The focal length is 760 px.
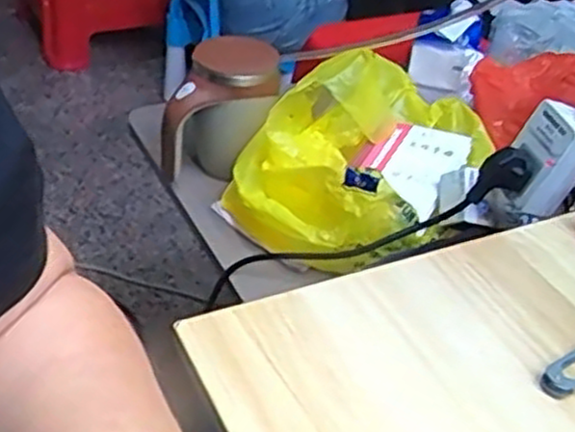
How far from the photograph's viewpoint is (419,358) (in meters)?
0.414

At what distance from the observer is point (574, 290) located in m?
0.465

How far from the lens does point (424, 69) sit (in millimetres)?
1038

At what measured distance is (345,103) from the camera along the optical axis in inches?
29.65

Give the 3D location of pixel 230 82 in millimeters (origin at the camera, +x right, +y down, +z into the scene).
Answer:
(-56, -131, 750)

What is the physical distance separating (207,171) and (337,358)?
1.534ft

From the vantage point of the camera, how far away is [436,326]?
0.432 m

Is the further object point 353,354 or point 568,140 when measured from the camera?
point 568,140

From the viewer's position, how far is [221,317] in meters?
0.423

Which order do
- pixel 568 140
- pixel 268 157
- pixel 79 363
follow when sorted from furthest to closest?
pixel 268 157 > pixel 568 140 > pixel 79 363

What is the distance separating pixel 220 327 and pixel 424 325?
0.379 ft

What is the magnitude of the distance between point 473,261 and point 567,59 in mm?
512

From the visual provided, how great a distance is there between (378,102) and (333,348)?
403 millimetres

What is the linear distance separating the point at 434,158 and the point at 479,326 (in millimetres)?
359

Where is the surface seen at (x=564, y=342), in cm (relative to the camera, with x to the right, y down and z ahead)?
(15.7, 7.2, 42.6)

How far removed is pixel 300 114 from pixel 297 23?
36.51 inches

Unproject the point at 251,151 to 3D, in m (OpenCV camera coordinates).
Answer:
(-0.034, -0.061, 0.733)

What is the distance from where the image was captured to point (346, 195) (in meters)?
0.660

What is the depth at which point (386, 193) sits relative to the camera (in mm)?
657

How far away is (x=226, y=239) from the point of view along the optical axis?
0.760m

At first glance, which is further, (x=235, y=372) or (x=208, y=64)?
(x=208, y=64)

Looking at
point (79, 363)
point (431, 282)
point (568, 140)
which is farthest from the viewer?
point (568, 140)

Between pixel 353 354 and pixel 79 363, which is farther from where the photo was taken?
pixel 353 354
